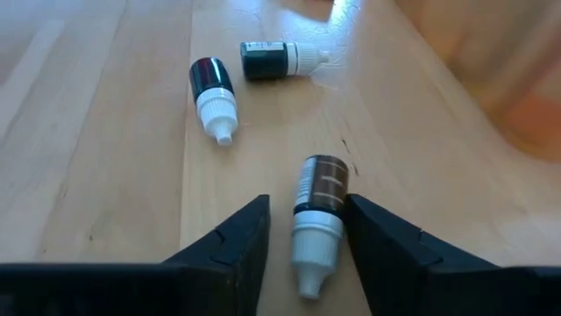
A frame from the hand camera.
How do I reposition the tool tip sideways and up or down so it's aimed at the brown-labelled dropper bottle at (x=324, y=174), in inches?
right 0.1 inches, then up 0.7 inches
